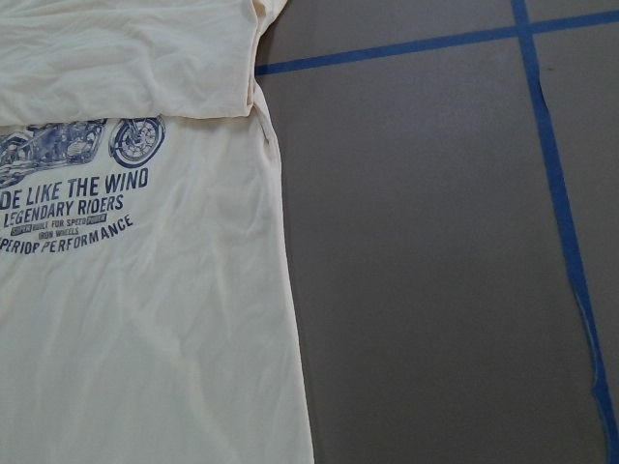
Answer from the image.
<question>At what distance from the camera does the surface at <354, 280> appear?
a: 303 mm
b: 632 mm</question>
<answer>a</answer>
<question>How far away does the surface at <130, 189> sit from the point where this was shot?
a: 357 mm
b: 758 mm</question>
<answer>a</answer>
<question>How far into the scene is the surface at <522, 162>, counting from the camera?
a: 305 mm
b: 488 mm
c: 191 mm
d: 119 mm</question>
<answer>a</answer>
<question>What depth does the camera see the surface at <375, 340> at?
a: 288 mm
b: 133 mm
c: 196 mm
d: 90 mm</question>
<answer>a</answer>
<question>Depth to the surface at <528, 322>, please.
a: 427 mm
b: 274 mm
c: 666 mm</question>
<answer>b</answer>
